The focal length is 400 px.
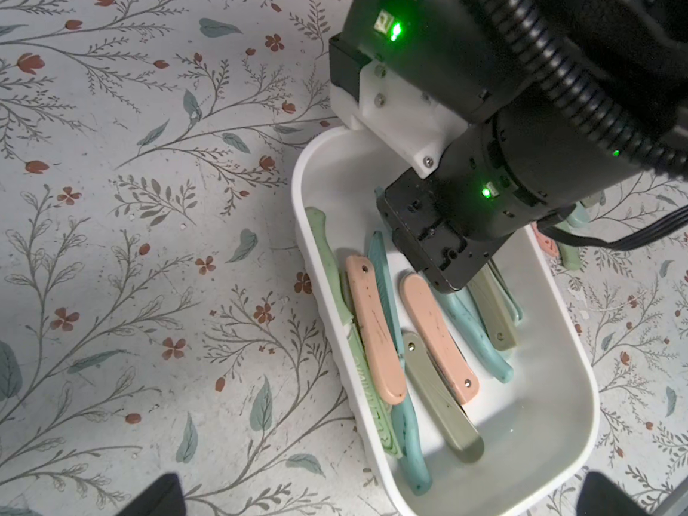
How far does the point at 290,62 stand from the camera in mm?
354

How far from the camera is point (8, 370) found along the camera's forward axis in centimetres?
24.1

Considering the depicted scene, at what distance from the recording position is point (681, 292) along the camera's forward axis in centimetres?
39.1

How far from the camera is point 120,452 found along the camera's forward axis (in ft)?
0.787

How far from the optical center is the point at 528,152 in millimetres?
146

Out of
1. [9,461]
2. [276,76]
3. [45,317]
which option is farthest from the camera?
[276,76]

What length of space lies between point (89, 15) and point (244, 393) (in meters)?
0.286

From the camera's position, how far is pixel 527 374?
0.303 m

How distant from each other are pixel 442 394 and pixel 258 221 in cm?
17.8

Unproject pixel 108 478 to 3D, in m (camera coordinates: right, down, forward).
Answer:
(-0.130, 0.116, 0.235)

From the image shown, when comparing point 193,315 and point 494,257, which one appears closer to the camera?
point 193,315

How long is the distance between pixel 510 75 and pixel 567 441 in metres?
0.237

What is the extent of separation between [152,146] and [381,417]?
0.785ft

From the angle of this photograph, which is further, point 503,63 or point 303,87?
point 303,87

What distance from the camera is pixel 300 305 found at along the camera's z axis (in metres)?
0.291

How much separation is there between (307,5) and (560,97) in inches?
13.27

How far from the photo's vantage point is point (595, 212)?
393 millimetres

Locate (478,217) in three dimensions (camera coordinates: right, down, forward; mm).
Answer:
(68, -19, 196)

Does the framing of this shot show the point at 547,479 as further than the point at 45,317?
No

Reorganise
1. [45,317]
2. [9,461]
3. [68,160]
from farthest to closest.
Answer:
[68,160]
[45,317]
[9,461]

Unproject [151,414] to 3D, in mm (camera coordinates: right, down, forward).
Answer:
(-114, 88, 250)

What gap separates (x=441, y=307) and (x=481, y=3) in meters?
0.236

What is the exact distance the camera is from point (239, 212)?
301 mm
